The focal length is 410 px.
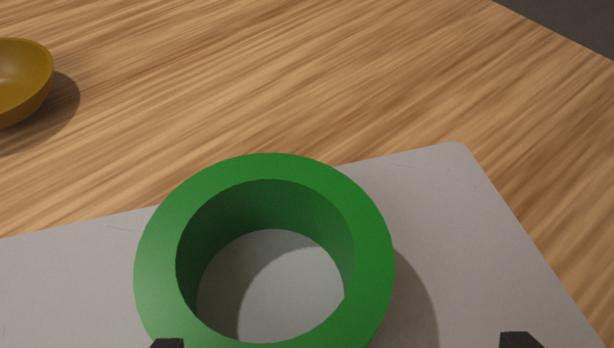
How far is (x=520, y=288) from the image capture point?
21.8 centimetres

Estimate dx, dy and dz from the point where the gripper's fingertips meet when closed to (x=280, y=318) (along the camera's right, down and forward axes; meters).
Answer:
(-0.024, 0.018, 0.078)

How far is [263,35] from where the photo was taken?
352 mm

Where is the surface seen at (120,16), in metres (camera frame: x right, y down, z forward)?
(-0.165, -0.139, 0.363)

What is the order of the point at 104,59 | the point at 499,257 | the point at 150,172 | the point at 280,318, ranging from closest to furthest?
the point at 280,318
the point at 499,257
the point at 150,172
the point at 104,59

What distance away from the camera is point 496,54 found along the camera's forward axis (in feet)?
1.129

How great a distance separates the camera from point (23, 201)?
0.244m

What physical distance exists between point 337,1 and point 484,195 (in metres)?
0.234

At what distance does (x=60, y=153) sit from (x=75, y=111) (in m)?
0.039

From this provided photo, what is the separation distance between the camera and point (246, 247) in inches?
9.00

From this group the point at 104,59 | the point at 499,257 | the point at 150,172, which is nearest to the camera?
the point at 499,257

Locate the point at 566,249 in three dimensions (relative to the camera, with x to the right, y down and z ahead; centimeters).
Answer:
(14.8, 4.3, 23.4)

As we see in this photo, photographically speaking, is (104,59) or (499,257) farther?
(104,59)

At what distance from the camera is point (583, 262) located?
0.229 m

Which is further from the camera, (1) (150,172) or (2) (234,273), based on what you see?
(1) (150,172)

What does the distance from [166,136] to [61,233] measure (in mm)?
87

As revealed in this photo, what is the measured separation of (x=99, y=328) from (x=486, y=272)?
20.1cm

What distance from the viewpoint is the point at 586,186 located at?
262mm

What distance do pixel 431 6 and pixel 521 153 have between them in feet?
0.600

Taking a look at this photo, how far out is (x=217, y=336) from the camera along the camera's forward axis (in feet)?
0.503

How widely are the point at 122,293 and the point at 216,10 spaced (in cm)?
26.5

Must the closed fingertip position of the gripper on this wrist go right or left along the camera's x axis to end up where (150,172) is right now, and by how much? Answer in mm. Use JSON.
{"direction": "left", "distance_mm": 110}

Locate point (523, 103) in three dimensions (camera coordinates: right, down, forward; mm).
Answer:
(162, -53, 308)

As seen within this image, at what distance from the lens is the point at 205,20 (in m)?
0.362

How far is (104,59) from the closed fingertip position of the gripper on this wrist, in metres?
0.300
